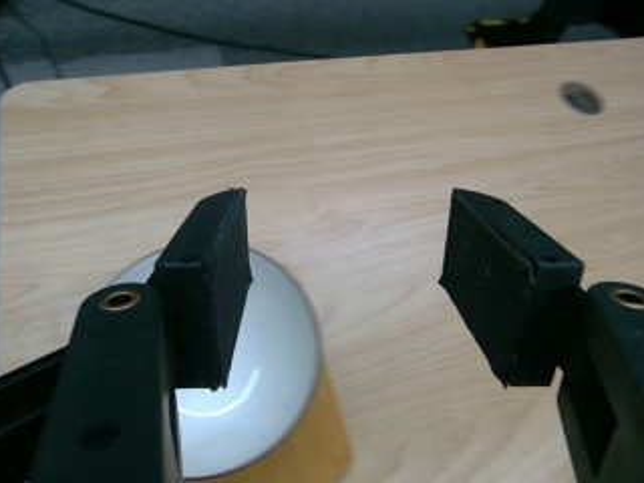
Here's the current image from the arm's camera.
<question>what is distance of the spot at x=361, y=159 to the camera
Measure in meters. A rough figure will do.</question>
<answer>approx. 0.38m</answer>
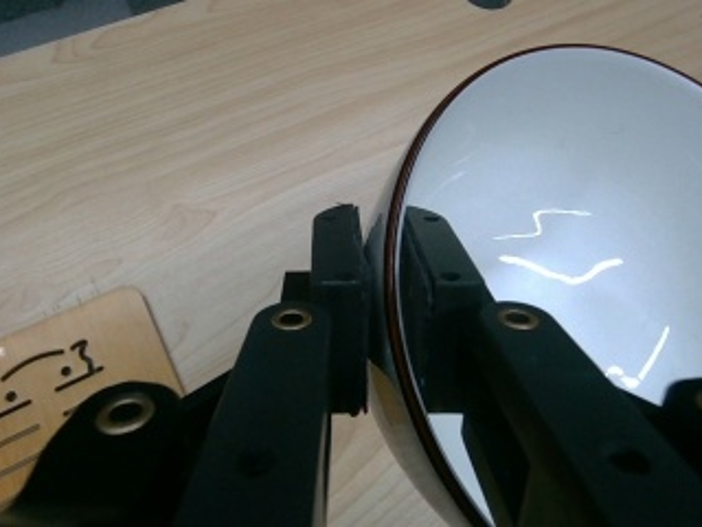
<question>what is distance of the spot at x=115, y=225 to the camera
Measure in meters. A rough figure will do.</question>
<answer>approx. 0.31m</answer>
